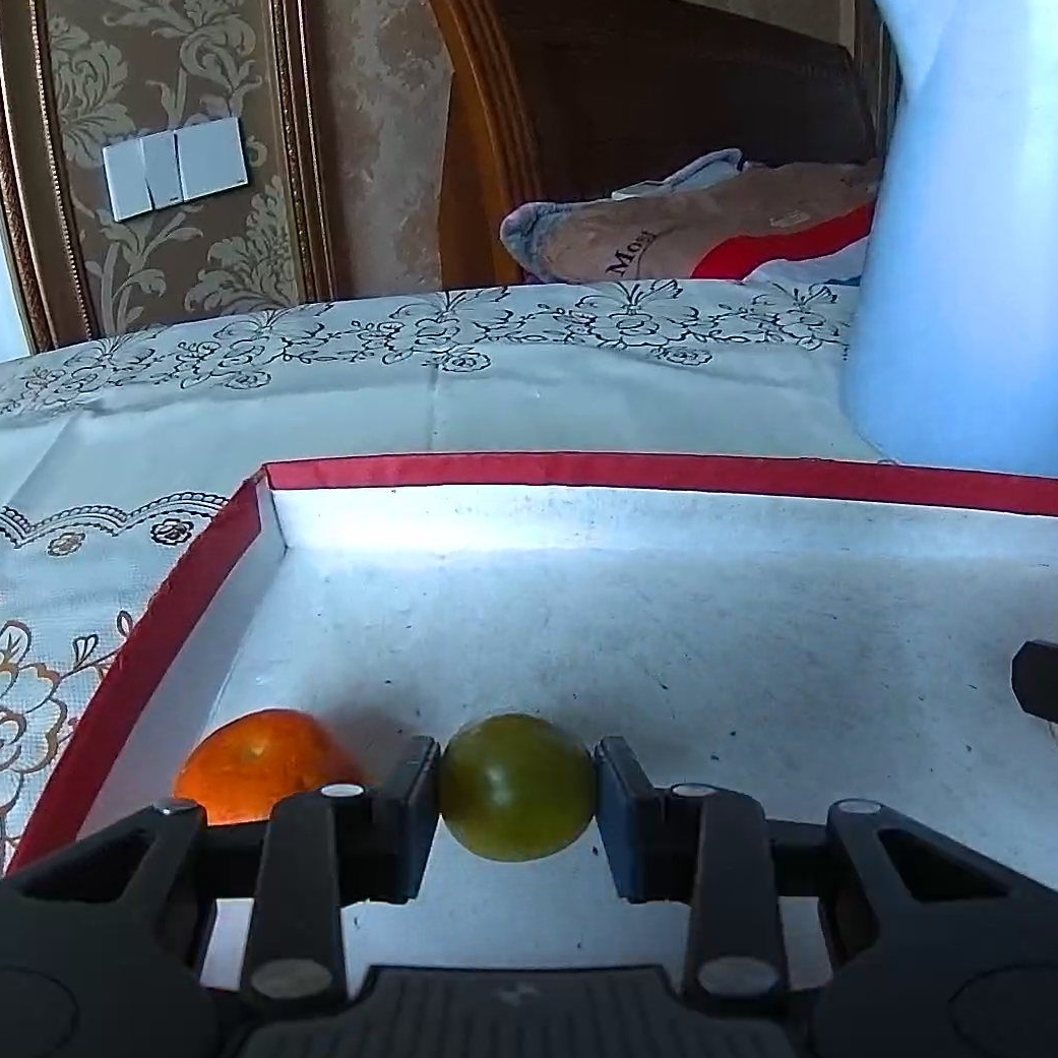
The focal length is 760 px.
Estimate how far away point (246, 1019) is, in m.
0.056
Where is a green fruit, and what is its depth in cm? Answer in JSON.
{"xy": [515, 784], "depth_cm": 13.5}
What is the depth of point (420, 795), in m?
0.118
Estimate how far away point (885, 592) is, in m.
0.225
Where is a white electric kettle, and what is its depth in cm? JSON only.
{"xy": [1018, 293], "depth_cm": 23.9}
